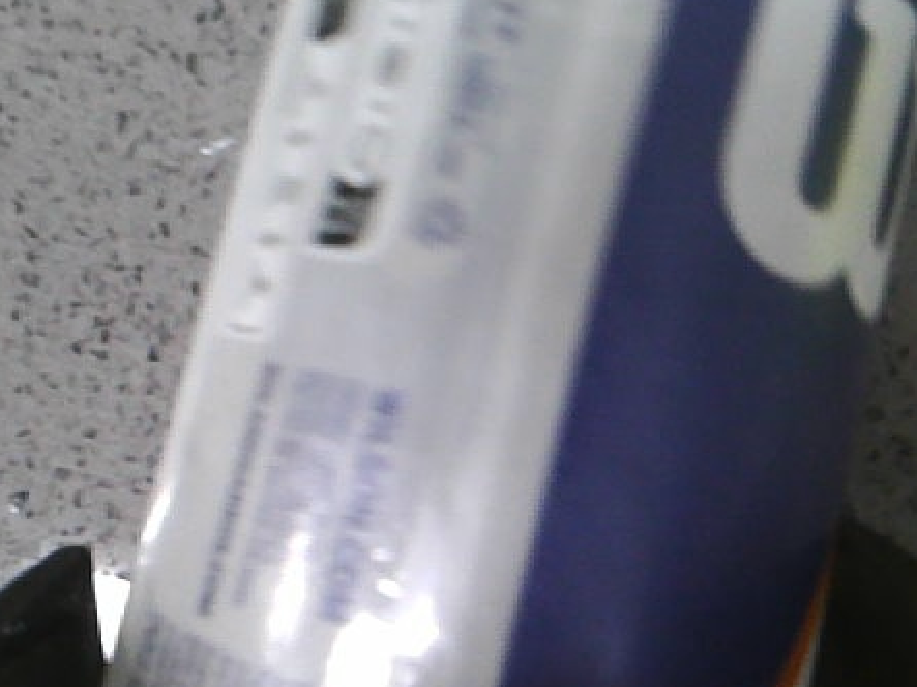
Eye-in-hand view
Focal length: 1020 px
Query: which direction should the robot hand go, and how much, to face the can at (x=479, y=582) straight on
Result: Right: 0mm, up: 25mm
